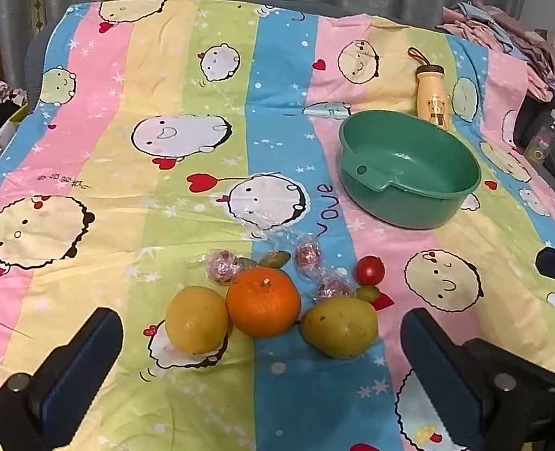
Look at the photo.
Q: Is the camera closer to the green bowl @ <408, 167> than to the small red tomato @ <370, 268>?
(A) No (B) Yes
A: A
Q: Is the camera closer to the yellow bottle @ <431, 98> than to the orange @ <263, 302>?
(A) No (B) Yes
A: A
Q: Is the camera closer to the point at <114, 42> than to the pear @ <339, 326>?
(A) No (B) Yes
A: A
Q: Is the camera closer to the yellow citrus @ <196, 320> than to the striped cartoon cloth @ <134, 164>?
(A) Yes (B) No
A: A
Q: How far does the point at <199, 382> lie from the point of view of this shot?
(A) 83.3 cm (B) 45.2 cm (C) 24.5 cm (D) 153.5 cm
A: C
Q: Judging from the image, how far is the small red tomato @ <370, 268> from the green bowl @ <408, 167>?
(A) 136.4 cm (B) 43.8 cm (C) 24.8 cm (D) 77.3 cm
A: C
